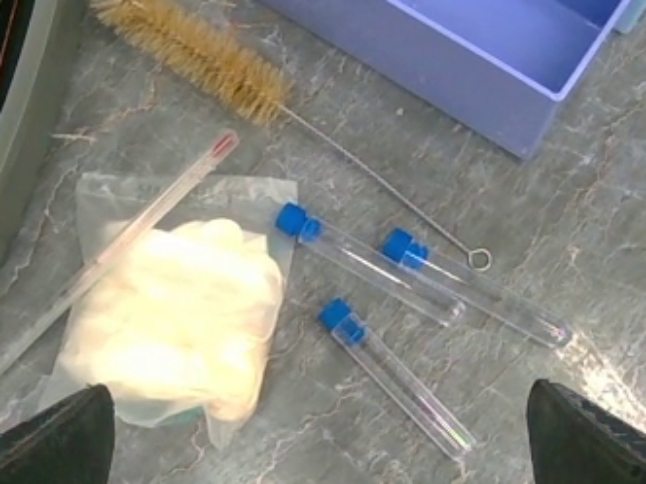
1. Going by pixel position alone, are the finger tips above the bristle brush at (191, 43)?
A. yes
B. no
B
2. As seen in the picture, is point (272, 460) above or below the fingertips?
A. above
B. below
B
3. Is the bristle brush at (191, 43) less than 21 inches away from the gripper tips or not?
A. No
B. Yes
B
